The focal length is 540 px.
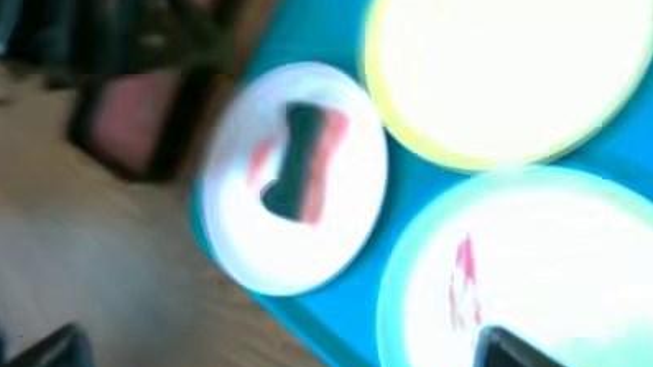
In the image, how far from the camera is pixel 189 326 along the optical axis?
18.52 inches

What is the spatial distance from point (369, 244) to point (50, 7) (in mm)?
252

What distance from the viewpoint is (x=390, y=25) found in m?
0.391

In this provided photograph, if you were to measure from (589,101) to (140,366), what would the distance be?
1.418ft

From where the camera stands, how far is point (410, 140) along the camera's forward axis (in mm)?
365

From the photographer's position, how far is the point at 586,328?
0.303 metres

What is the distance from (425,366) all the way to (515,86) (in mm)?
183

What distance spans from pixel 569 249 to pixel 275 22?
30.3 cm

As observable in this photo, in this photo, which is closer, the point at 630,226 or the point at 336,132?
the point at 630,226

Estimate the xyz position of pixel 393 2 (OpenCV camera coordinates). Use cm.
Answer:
(4.9, -13.3, 39.0)

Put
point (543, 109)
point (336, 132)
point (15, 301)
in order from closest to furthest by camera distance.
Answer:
point (543, 109), point (336, 132), point (15, 301)

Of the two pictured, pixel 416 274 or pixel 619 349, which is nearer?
pixel 619 349

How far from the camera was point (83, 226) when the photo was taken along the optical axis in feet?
1.937

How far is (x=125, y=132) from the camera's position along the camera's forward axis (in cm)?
56.5

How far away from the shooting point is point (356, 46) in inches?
16.49

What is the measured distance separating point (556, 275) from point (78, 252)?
49.3 centimetres

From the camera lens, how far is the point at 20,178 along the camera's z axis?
69.3 cm

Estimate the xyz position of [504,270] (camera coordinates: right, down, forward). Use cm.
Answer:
(10.4, 5.1, 32.9)

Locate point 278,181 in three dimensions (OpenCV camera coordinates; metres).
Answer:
(-0.039, -0.002, 0.431)

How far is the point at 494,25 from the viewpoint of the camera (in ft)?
1.162

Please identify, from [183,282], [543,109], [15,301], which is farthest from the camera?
[15,301]

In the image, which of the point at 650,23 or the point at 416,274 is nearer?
the point at 650,23

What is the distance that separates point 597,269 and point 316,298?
0.187 meters
